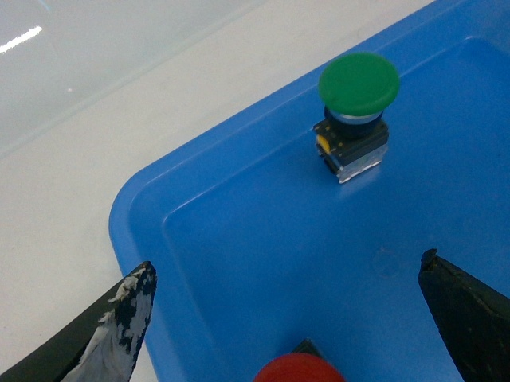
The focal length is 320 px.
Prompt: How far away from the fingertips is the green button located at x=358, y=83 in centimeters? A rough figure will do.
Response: 10

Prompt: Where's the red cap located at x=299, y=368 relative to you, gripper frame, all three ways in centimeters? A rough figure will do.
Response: right: 0, down: 4, back: 1

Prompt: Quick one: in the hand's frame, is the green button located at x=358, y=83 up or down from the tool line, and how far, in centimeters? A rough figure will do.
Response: up: 4

